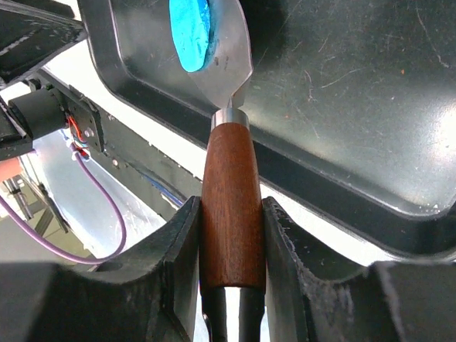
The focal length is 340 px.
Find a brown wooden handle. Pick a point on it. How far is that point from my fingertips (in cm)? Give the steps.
Where the fingertips would meet: at (232, 201), depth ≈ 14.9 cm
Brown wooden handle: at (232, 249), depth ≈ 11.3 cm
Forward = object depth − fingertip depth = 11.3 − 14.9 = -3.6 cm
Right of the fingertips ≈ 0.0 cm
Down from the fingertips ≈ 1.2 cm
Straight-line distance = √(forward² + right² + down²) = √((-3.6)² + 0.0² + 1.2²) = 3.8 cm
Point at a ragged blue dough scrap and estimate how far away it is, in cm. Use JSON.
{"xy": [188, 5], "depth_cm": 21.0}
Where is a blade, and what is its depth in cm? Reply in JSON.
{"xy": [225, 74], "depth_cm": 21.5}
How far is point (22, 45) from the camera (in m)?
0.259
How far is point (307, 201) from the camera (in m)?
0.230
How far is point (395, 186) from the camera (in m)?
0.203
